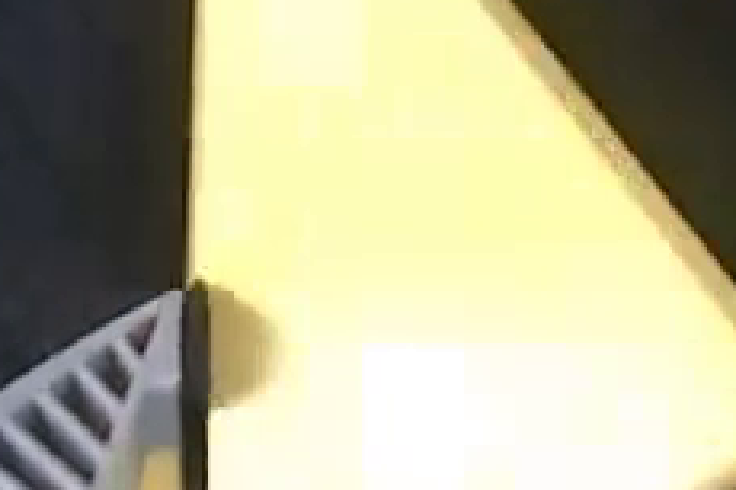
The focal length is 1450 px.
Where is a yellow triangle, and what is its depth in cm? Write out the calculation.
Position in the image: (491, 369)
Endpoints: (189, 223), (691, 239)
Apparent size = sqrt((691 - 189)**2 + (239 - 223)**2) = 502 px
Physical size ~ 3.7 cm
Distance = focal length * physical size / apparent size = 1450 * 3.7 / 502 = 10.7 cm
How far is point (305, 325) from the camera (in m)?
0.111
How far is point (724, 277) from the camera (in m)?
0.109
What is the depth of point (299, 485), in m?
0.115
